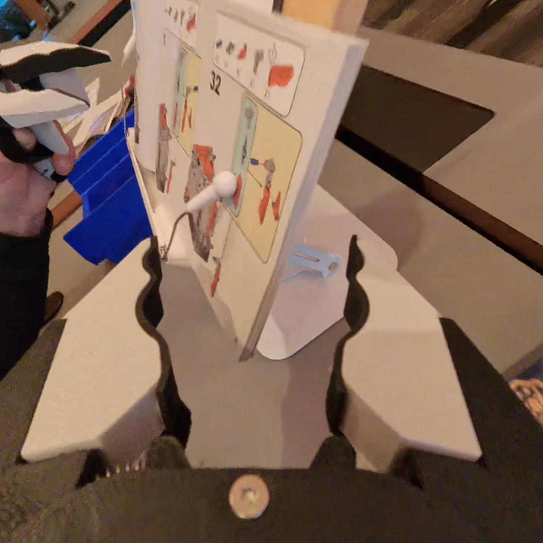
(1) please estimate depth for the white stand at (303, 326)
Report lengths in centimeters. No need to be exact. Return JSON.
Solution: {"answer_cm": 34}
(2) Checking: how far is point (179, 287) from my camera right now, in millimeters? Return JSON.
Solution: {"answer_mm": 452}
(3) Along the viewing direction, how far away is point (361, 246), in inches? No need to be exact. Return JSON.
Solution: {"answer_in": 5}
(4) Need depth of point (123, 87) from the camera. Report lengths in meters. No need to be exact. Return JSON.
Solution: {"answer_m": 0.85}
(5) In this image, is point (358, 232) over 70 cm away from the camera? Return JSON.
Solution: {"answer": false}
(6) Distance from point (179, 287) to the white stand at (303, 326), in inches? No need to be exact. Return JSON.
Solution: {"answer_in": 8}
